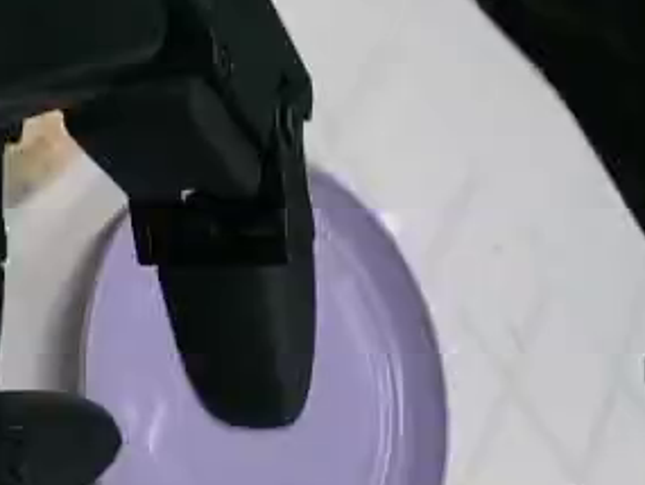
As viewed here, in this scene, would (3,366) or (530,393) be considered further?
(530,393)

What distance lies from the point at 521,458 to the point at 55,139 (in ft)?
1.037

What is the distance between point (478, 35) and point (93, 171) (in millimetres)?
311

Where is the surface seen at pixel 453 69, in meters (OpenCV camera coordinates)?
(0.074, -0.101, 0.541)

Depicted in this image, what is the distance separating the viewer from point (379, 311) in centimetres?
42.4

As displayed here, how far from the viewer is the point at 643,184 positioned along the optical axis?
3.063 ft

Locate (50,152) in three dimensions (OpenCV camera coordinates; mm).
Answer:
(-100, -33, 320)

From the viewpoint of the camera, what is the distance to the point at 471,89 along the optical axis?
55.1cm

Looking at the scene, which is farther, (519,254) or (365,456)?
(519,254)

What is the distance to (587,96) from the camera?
2.960ft

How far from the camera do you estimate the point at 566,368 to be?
56.1 centimetres

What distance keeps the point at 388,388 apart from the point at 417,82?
0.181m

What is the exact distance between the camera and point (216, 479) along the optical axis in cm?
34.0

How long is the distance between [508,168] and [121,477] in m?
0.339

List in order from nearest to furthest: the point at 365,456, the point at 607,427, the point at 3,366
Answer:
the point at 3,366
the point at 365,456
the point at 607,427

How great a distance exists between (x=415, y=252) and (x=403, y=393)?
0.274 ft

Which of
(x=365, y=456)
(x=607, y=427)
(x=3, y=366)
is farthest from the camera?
(x=607, y=427)

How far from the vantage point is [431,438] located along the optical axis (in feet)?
1.373

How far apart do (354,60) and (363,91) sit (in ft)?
0.057

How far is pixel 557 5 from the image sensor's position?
34.04 inches

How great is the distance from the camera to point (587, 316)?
59.1 cm

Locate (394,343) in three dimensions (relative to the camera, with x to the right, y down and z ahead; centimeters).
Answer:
(3.3, 4.7, 42.6)

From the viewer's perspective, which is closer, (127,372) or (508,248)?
(127,372)
